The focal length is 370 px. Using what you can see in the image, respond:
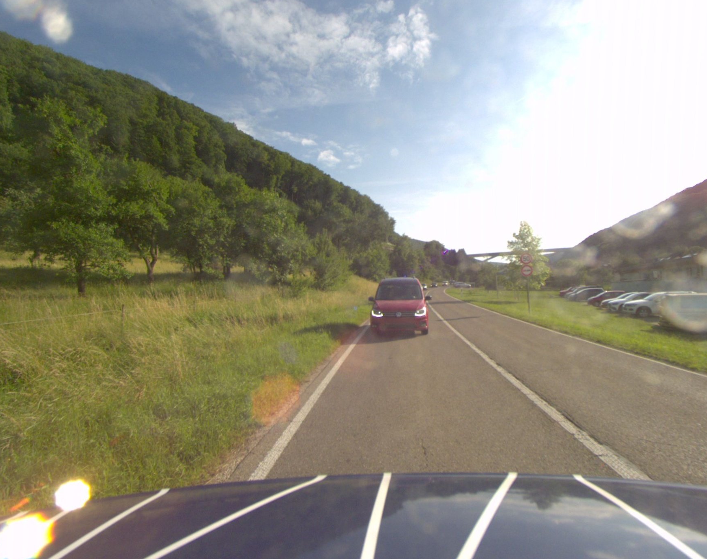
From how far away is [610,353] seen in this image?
7772 millimetres

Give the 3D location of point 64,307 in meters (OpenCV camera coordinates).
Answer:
(-10.36, 1.04, 14.51)

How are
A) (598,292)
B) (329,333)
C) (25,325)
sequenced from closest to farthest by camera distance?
1. (329,333)
2. (25,325)
3. (598,292)

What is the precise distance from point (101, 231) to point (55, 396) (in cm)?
1466

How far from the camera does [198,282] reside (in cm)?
2491

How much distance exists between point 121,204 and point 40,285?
18.5ft

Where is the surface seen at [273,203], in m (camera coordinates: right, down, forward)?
(-5.60, -5.39, 27.48)

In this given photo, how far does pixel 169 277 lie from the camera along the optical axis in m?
25.6

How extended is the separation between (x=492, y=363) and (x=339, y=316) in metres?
11.0

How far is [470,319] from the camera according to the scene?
15.8 metres

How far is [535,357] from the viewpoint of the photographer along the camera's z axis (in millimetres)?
7709

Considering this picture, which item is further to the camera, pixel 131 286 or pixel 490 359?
pixel 131 286

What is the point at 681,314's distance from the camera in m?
16.3

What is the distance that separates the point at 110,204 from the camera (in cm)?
1740

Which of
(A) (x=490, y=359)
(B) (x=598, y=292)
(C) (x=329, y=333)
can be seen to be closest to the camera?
(A) (x=490, y=359)

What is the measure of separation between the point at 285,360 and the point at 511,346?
5586mm

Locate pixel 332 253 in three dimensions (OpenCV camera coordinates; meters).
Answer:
(-1.73, -2.31, 33.86)

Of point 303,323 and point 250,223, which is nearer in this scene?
point 303,323

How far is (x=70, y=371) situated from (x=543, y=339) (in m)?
11.1

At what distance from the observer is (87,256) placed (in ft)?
58.2

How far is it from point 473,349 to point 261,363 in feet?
16.5

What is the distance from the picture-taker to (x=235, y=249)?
26.5 metres

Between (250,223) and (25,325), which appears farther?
(250,223)
